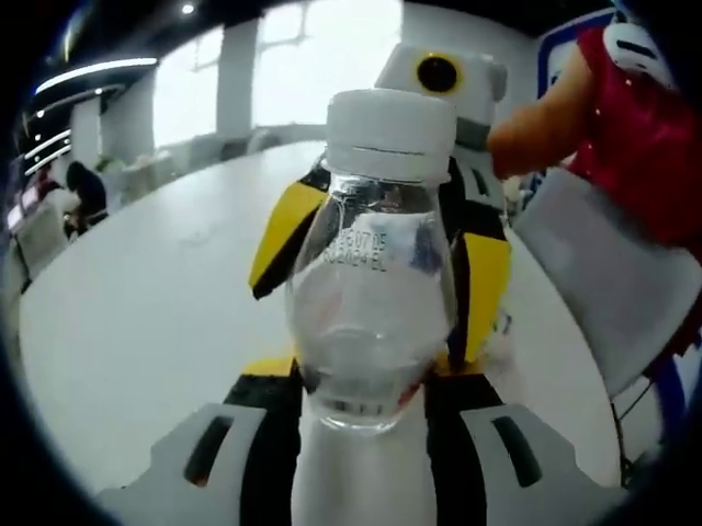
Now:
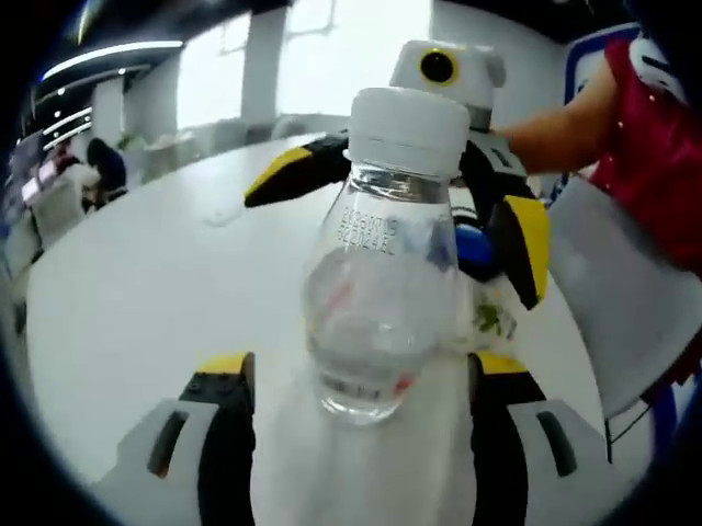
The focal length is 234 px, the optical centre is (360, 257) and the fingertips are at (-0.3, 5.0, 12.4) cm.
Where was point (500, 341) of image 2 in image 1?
[496, 337]
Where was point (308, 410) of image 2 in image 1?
[310, 428]
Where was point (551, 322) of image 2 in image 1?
[545, 311]
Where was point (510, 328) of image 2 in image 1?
[506, 323]
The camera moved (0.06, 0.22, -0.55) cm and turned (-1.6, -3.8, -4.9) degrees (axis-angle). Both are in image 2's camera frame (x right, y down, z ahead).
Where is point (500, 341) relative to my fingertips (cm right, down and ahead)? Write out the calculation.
Same point in image 1: (496, 337)
Lens distortion: too large to triangulate
Estimated depth ≈ 14.5 cm
Right of the camera ≈ 10.6 cm
Down from the camera ≈ 6.3 cm
From the fingertips = (right, down, depth) − fingertips = (10.6, 6.3, 14.5) − (-0.3, 5.0, 12.4) = (10.9, 1.3, 2.1) cm
Would the fingertips close on that exact spot? no
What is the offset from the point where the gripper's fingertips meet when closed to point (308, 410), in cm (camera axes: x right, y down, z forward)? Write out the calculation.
Same point in image 1: (310, 428)
Lens distortion: too large to triangulate
Estimated depth ≈ 13.5 cm
Right of the camera ≈ -3.6 cm
Down from the camera ≈ 10.7 cm
From the fingertips = (right, down, depth) − fingertips = (-3.6, 10.7, 13.5) − (-0.3, 5.0, 12.4) = (-3.3, 5.7, 1.1) cm
Would the fingertips close on that exact spot? no
